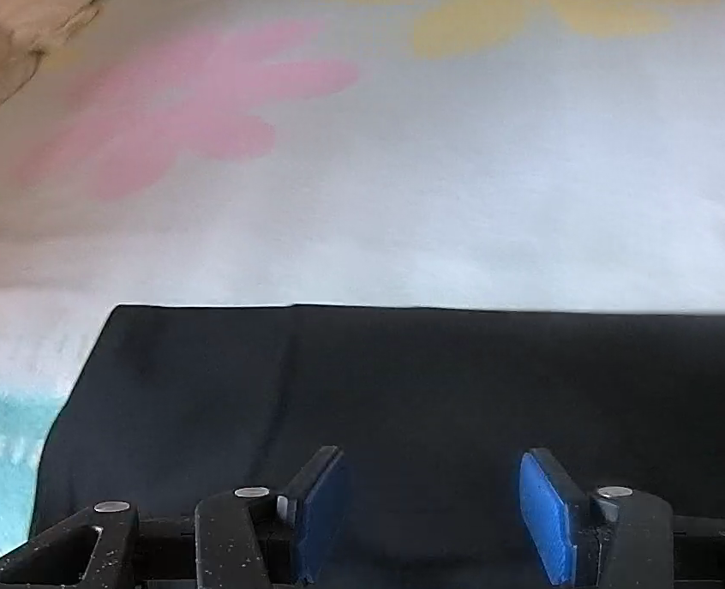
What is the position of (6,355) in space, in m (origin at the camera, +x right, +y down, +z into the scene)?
(-0.237, 0.035, 0.376)

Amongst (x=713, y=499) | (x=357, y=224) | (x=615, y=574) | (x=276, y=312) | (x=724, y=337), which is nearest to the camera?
(x=615, y=574)

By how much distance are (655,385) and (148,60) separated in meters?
0.521

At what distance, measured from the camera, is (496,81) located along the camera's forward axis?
16.94 inches

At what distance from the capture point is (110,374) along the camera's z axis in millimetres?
297

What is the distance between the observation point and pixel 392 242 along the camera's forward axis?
0.359 m

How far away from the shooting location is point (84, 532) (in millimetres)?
90

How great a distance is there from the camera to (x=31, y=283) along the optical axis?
41.0 centimetres

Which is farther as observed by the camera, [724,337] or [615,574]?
[724,337]

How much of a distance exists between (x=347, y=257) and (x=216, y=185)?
0.123 meters

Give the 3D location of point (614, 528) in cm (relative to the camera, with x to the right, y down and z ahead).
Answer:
(3.8, 3.6, 8.8)

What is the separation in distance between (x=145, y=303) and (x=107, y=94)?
27.0 cm

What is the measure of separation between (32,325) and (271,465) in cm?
23.3

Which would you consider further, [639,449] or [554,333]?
[554,333]

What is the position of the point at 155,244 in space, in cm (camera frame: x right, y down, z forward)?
(-13.5, -3.3, 40.1)

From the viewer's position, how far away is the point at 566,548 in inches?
3.84

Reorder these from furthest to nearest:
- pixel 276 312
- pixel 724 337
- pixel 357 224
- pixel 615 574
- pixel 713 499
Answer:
pixel 357 224
pixel 276 312
pixel 724 337
pixel 713 499
pixel 615 574

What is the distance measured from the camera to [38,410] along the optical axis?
343 mm

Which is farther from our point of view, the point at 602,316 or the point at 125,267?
the point at 125,267

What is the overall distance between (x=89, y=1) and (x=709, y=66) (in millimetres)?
702

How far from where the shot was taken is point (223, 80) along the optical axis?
50.2 centimetres

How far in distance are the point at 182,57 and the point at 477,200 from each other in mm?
335

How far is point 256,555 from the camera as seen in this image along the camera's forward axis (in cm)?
8.3
